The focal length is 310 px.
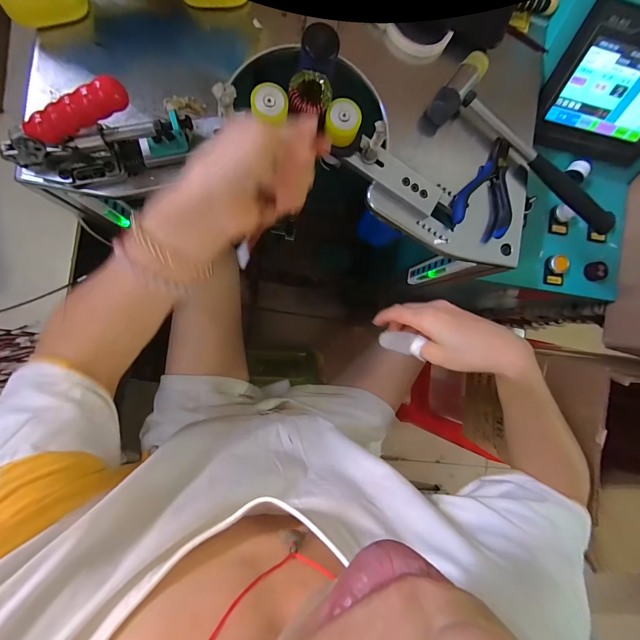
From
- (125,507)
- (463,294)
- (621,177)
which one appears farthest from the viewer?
(463,294)

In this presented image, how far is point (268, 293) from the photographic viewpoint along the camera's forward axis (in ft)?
3.484

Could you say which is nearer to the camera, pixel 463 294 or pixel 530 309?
pixel 530 309

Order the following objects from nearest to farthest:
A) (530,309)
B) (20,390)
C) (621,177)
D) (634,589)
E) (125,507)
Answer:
1. (125,507)
2. (20,390)
3. (621,177)
4. (530,309)
5. (634,589)

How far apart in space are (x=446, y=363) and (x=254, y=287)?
2.727 feet

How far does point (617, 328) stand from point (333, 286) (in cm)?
71.3

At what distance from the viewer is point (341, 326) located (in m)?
1.052

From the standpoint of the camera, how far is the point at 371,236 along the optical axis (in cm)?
45.5

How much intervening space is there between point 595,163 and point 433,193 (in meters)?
0.325

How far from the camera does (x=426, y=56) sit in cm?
35.9

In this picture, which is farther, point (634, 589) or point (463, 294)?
point (634, 589)

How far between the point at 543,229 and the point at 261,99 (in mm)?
445

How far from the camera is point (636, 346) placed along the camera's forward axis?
455mm

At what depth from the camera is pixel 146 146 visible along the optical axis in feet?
1.003

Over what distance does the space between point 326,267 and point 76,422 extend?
857mm

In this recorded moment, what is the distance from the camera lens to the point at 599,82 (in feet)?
1.292

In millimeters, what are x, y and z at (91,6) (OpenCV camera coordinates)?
(-234, -320, 312)

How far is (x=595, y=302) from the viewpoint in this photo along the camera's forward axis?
0.516 meters

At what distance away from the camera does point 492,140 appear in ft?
1.203

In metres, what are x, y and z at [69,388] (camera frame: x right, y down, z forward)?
(-0.206, 0.057, 0.252)

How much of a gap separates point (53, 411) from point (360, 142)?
37.1 centimetres

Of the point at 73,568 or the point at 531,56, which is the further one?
the point at 531,56

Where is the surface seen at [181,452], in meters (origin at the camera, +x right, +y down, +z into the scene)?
(-0.134, 0.128, 0.295)
